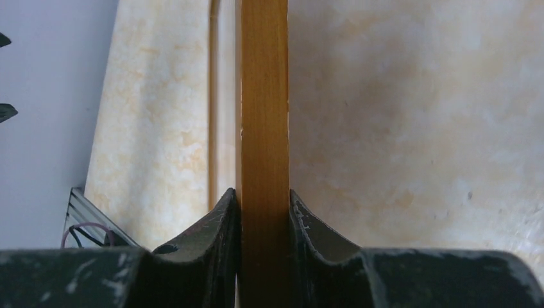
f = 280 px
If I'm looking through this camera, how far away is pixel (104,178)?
Around 0.628 m
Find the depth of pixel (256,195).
Around 0.111 m
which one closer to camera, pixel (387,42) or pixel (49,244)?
Pixel (387,42)
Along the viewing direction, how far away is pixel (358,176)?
Around 0.318 m
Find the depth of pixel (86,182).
Around 0.730 m
